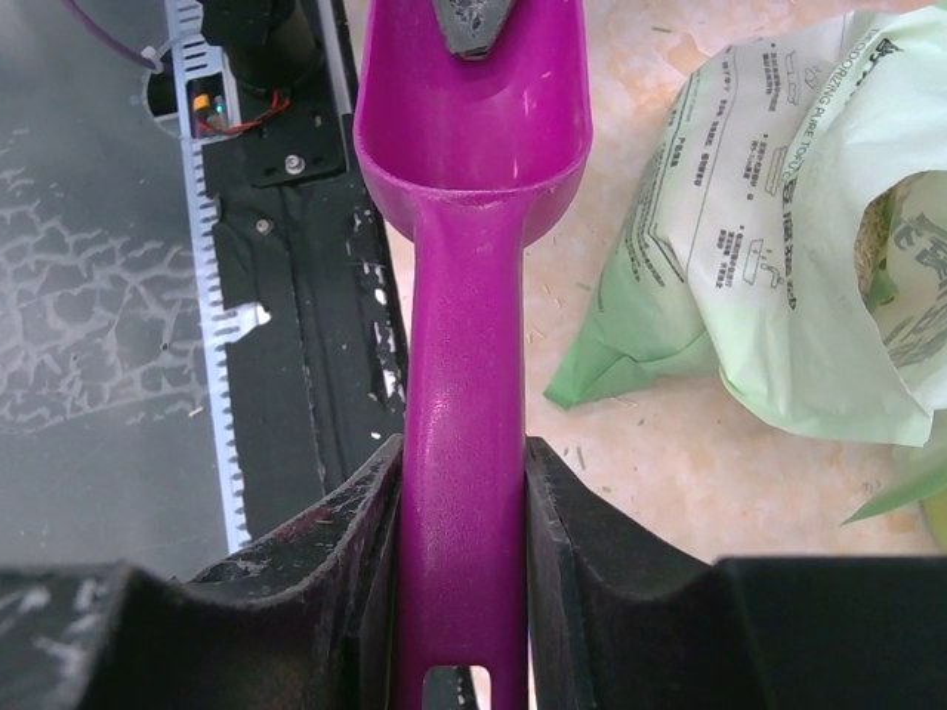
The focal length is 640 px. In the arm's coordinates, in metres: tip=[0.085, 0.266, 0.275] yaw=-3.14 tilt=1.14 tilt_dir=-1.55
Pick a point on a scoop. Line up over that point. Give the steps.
Scoop: pixel (469, 126)
Spot straight below the gripper: (468, 447)
Gap right in the image: about -0.001 m
Gap up in the image: about 0.097 m
Image right, in the arm's axes = (cos(yaw), sin(yaw)) = (cos(-3.14), sin(-3.14)) = (-1.000, -0.002)
Image up, in the arm's axes = (-sin(yaw), cos(yaw)) = (0.002, -1.000)
Move = gap right * image right + gap up * image up = -0.001 * (-1.000, -0.002) + 0.097 * (0.002, -1.000) = (0.001, -0.097) m
New position = tip + move = (0.085, 0.266) + (0.001, -0.097) = (0.086, 0.169) m
Distance to move = sqrt(0.001^2 + (-0.097)^2) = 0.097 m
Lined up before the move (within 0.02 m)? 0.097 >= 0.02, so no
